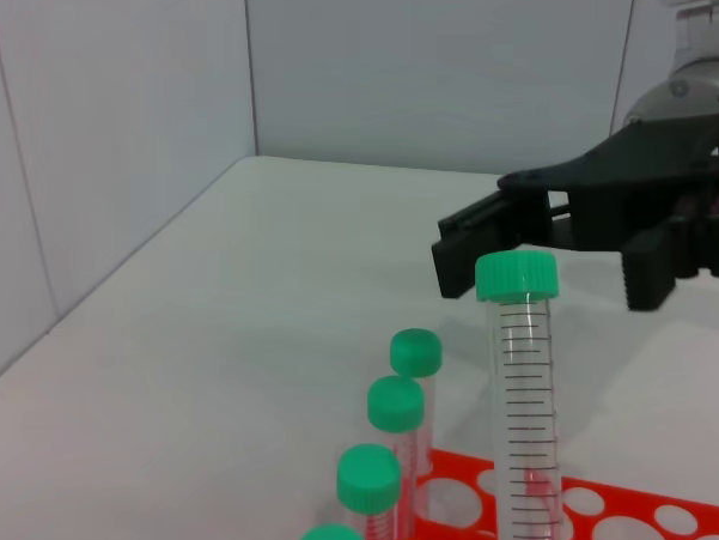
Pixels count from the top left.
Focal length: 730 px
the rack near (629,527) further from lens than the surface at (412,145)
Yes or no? no
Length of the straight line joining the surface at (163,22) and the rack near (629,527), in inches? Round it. 20 in
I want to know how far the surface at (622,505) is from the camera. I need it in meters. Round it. 0.31 m
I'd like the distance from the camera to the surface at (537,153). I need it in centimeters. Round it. 77 cm
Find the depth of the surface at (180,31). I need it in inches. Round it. 25 in
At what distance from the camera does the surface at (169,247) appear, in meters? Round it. 0.62 m
